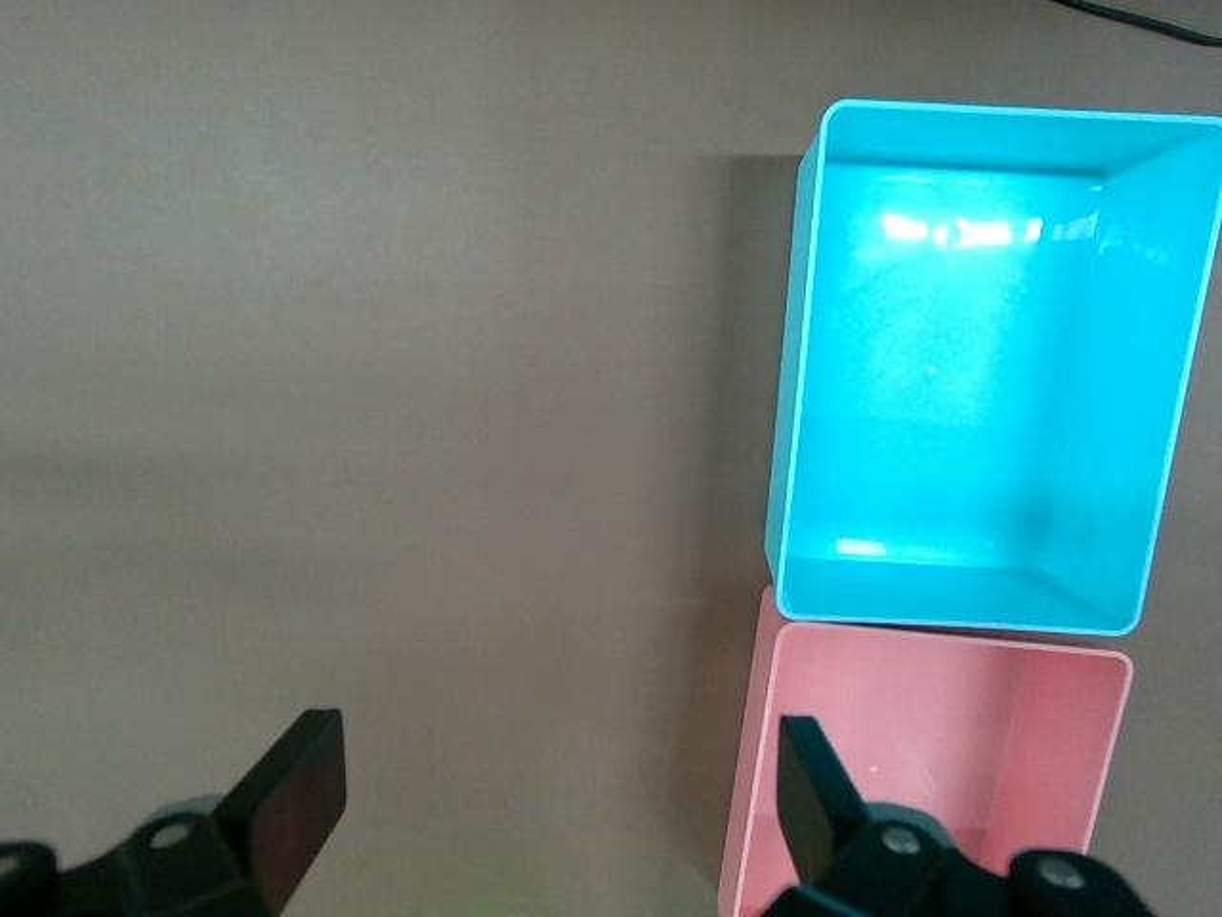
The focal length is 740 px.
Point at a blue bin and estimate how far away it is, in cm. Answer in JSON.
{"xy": [999, 272], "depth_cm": 53.8}
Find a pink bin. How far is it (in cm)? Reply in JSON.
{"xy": [986, 734], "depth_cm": 60.5}
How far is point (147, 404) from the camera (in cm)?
56.6
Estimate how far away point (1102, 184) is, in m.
0.525
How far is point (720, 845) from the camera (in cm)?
63.3
